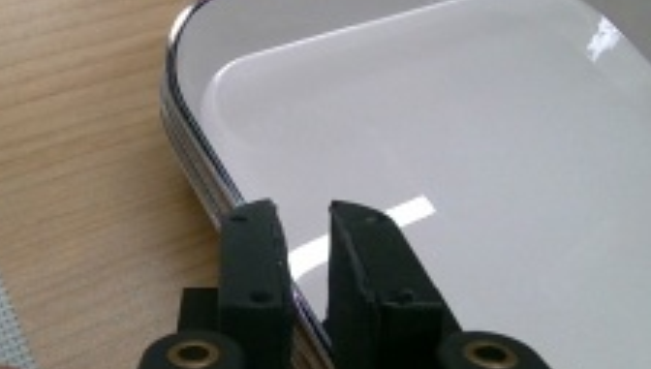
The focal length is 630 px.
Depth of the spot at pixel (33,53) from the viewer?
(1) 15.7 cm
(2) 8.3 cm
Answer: 1
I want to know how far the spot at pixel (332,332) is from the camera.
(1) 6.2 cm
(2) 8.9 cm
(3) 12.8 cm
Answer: 2
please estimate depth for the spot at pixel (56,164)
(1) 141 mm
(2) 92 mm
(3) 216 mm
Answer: 1
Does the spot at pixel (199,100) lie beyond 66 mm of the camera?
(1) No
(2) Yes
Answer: 2
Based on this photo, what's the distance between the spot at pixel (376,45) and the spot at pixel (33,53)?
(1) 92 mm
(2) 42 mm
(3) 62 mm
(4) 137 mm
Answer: 1
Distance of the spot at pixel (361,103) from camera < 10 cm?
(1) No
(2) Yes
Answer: 1
